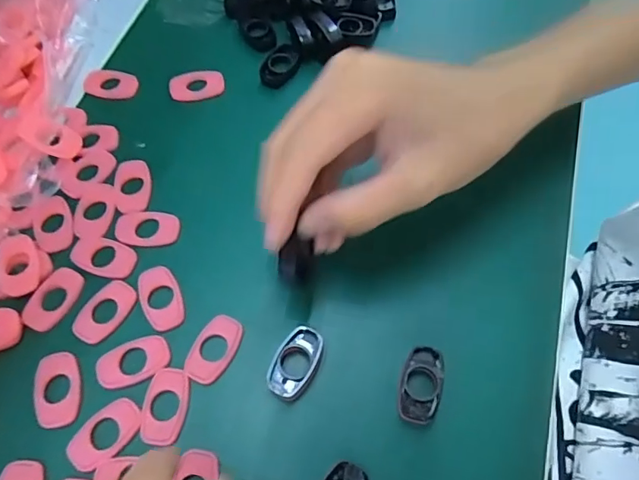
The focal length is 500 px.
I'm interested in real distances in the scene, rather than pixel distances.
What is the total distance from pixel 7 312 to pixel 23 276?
1.9 cm

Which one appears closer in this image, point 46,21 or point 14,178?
point 14,178

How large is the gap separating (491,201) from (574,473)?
0.626 feet

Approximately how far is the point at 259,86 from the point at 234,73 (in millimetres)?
19

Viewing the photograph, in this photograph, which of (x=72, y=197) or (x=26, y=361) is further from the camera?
(x=72, y=197)

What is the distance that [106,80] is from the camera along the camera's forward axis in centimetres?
31.1

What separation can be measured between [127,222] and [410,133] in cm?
15.7

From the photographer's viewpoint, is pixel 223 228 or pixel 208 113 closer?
pixel 223 228

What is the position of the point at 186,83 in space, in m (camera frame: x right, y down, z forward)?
(-0.082, -0.096, 0.310)

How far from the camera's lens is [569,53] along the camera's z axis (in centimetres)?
23.6

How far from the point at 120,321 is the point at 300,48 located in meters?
0.194

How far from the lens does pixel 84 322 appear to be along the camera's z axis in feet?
0.789

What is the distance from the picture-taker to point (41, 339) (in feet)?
0.778

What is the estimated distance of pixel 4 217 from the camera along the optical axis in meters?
0.258

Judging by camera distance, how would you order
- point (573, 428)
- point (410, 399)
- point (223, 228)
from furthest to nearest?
point (573, 428)
point (223, 228)
point (410, 399)

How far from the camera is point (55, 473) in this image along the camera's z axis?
21.2 centimetres

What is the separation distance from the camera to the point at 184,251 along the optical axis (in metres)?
0.261

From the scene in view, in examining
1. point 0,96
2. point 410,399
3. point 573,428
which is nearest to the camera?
point 410,399

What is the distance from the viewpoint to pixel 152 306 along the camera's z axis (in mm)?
244

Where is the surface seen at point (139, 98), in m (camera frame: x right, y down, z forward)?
(-0.110, -0.086, 0.307)

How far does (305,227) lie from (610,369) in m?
0.244

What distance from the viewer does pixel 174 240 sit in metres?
0.263

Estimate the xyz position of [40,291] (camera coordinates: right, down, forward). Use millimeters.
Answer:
(-137, 25, 248)
